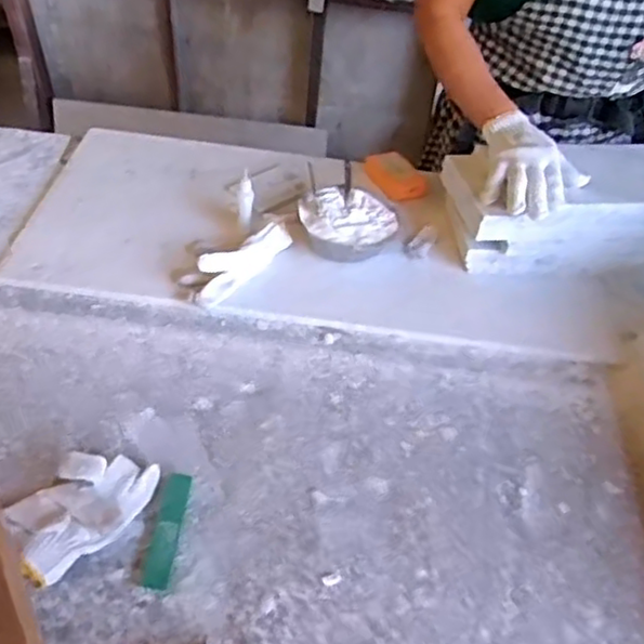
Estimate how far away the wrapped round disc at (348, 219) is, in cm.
106.4
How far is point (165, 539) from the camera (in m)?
0.696
